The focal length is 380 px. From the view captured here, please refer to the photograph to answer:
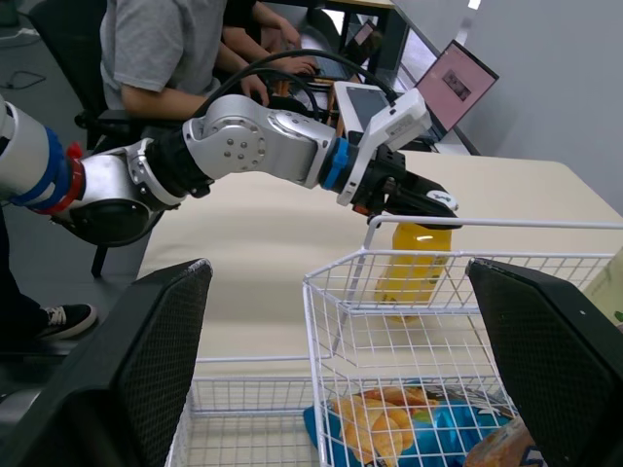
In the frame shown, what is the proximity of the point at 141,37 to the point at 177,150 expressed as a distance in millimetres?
648

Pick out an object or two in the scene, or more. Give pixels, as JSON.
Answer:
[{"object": "yellow bottle", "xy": [412, 258]}]

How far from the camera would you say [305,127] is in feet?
1.13

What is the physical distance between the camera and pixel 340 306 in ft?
0.89

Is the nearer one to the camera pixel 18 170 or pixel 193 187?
pixel 18 170

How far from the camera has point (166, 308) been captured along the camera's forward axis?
0.235ft

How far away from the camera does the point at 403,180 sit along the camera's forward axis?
355 millimetres

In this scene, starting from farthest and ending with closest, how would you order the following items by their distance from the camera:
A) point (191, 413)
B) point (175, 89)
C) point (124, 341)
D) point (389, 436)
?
point (175, 89)
point (191, 413)
point (389, 436)
point (124, 341)

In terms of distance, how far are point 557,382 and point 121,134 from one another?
108.2cm

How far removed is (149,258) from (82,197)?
0.15 m

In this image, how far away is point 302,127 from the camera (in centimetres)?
34.4

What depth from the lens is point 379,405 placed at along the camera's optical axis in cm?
29.9

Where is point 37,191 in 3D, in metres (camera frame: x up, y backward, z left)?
(0.037, -0.299, 0.217)

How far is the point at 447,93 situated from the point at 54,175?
3.914 feet

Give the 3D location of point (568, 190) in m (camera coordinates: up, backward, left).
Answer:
(0.095, -0.745, -0.514)

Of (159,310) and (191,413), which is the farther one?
(191,413)

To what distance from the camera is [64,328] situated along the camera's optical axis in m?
1.11

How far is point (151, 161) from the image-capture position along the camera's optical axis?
0.35 meters
